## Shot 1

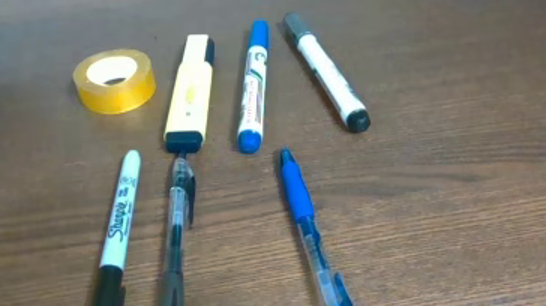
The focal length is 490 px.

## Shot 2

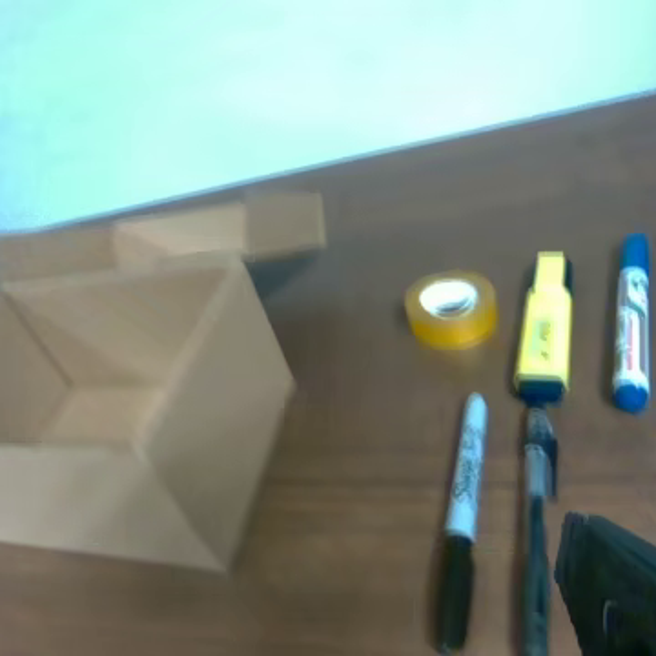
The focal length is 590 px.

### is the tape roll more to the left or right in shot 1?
left

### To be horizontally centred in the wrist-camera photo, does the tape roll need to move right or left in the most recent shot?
left

